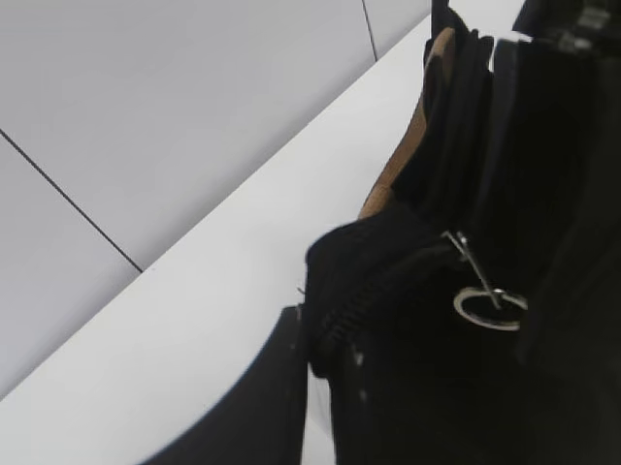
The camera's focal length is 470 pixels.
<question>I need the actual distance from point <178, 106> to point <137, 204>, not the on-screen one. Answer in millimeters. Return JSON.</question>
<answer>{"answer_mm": 108}</answer>
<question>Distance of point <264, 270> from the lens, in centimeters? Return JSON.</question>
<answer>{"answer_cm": 39.3}</answer>
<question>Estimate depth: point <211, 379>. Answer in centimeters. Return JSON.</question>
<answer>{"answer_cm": 34.4}</answer>
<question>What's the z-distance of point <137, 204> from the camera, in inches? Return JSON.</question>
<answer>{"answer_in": 19.0}</answer>
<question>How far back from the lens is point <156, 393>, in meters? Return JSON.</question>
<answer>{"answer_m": 0.351}</answer>
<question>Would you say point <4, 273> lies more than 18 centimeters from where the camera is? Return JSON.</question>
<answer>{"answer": true}</answer>
